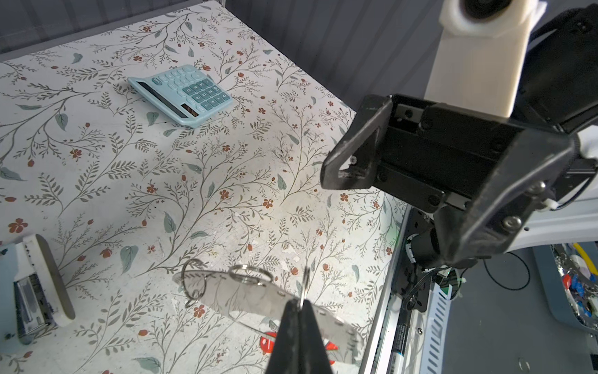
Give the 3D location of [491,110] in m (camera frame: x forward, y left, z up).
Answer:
(0.146, -0.121, 0.045)

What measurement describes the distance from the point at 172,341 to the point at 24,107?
38.6 centimetres

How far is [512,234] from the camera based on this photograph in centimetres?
13.3

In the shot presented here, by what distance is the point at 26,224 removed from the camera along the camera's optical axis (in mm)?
284

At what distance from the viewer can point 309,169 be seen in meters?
0.484

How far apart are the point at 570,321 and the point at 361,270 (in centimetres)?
51.9

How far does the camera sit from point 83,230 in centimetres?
30.1

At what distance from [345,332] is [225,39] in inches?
25.28

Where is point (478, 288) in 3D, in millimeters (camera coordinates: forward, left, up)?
(501, -379, -199)

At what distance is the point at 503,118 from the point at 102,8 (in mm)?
685

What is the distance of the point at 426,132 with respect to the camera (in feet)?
0.516

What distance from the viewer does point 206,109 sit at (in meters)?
0.430

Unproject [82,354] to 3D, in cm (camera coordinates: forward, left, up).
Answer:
(25.5, 23.5, -16.9)

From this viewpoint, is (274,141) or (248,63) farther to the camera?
(248,63)

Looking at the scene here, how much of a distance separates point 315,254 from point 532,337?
0.498 meters

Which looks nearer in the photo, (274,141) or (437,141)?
(437,141)

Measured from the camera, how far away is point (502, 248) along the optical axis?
0.138m

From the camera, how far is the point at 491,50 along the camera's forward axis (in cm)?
12.6

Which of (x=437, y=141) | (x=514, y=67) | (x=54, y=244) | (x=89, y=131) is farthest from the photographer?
(x=89, y=131)

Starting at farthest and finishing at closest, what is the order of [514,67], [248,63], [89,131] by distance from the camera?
[248,63]
[89,131]
[514,67]

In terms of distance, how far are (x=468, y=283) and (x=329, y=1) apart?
66.8 centimetres

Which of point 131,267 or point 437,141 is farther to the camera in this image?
point 131,267

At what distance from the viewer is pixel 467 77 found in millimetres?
142
